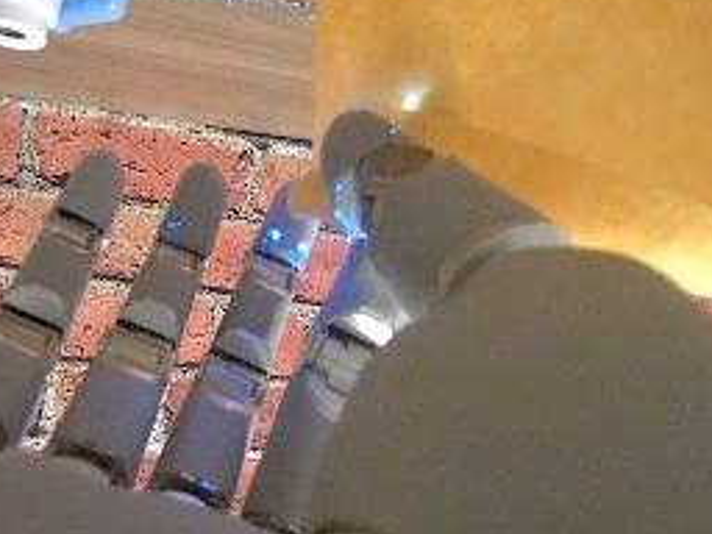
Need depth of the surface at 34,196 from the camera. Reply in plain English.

I'd estimate 49.8 cm.

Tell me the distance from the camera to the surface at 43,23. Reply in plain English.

21.9 cm, roughly.

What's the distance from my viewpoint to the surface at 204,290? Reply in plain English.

Close to 55.7 cm.

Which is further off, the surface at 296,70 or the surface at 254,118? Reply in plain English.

The more distant is the surface at 254,118.

